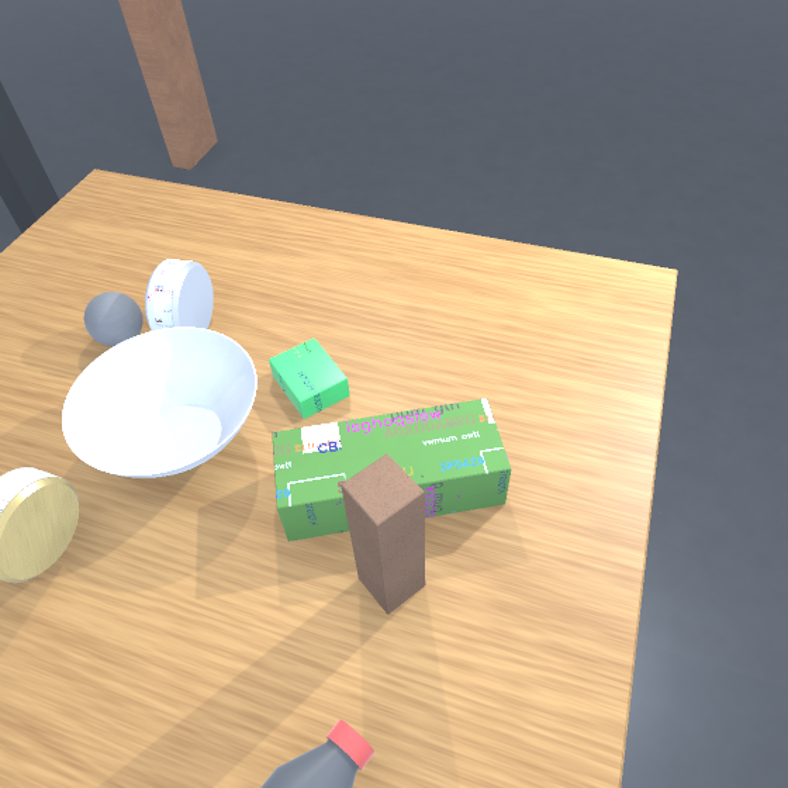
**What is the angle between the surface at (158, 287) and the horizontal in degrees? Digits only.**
28

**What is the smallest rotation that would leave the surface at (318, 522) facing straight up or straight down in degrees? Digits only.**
90

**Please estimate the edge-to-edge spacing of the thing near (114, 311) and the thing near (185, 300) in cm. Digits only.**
2.5

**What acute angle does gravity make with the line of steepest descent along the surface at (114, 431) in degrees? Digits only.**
40

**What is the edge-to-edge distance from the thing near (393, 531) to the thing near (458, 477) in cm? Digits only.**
2.5

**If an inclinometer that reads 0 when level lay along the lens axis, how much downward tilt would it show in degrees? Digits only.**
50

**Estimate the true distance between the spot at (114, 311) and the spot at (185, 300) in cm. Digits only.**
7.6

